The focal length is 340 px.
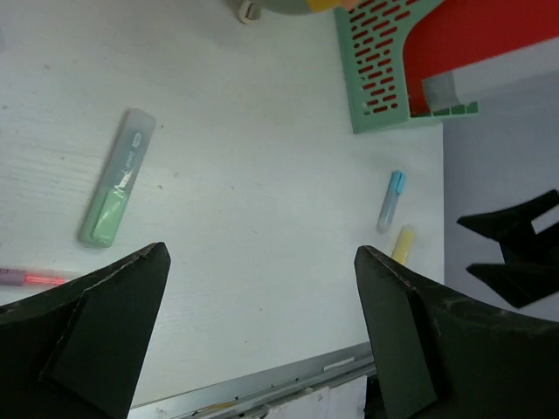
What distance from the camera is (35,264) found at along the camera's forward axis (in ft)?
0.799

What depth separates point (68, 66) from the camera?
262 mm

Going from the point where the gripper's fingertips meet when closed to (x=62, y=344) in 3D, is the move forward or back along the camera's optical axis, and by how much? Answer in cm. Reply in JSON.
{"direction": "back", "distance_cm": 7.3}

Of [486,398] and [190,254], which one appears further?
[190,254]

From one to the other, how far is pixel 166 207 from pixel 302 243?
18.9 cm

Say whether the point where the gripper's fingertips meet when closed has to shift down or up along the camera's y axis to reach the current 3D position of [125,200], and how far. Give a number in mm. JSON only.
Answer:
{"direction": "up", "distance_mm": 27}

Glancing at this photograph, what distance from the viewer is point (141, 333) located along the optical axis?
122 mm

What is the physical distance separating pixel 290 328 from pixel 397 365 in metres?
0.335

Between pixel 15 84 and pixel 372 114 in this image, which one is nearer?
pixel 15 84

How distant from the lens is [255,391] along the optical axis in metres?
0.392

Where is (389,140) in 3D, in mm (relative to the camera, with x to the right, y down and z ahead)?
(204, -126, 601)

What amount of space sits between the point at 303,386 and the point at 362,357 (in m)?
0.132

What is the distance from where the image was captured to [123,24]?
0.292 m

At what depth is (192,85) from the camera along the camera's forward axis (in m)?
0.336

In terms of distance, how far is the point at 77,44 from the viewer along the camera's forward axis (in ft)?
0.875

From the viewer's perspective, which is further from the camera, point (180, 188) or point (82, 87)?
point (180, 188)

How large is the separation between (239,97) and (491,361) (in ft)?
1.187

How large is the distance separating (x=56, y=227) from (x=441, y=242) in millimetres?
725

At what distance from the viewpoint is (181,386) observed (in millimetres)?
317

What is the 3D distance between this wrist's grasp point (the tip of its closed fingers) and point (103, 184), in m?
0.179

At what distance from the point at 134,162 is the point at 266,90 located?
0.193 m

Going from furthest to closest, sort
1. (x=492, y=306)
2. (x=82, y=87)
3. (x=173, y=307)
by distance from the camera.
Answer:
(x=173, y=307) → (x=82, y=87) → (x=492, y=306)

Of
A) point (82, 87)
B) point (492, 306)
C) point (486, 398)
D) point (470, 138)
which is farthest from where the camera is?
point (470, 138)

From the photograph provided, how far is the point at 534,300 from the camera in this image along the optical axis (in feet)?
1.328

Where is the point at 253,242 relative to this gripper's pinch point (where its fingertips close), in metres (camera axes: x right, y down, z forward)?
(-0.016, 0.016, 0.234)

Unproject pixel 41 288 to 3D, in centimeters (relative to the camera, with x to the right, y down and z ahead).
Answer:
(-16.7, 5.5, 24.5)

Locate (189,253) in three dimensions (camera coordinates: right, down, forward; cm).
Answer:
(-8.0, 3.9, 32.8)
